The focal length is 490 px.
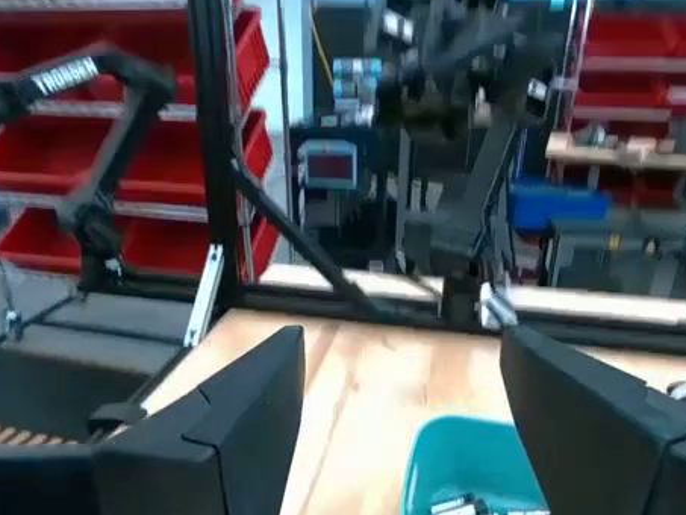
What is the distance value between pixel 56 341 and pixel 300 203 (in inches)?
54.73

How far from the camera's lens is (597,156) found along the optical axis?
2.688 metres

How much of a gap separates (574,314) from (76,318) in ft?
8.198

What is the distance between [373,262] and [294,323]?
2.145m

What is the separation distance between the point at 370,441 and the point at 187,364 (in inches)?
10.60

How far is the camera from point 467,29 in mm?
361

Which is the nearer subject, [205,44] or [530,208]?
[205,44]

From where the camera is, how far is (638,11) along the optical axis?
122.24 inches

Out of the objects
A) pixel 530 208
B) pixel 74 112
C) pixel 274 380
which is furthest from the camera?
pixel 530 208

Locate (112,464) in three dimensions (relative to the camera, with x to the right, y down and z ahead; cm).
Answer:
(-1.7, 1.5, 3.7)

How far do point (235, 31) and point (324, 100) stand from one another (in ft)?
6.861

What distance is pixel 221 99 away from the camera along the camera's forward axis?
70.4 cm

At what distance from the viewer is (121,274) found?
0.867 meters

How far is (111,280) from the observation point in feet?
2.788

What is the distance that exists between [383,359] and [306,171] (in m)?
2.159

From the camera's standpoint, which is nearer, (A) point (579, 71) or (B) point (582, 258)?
(B) point (582, 258)

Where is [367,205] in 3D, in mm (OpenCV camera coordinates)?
(154, -324, 3073)

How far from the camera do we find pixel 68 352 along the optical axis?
227.4 centimetres

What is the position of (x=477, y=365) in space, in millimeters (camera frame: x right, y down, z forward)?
(177, 142, 639)

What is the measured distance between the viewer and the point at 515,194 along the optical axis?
2559mm

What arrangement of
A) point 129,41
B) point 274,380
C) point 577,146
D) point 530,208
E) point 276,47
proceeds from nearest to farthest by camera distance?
point 274,380 → point 129,41 → point 276,47 → point 530,208 → point 577,146

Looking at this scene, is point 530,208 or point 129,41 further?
point 530,208

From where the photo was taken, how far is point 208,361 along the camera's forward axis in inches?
25.36
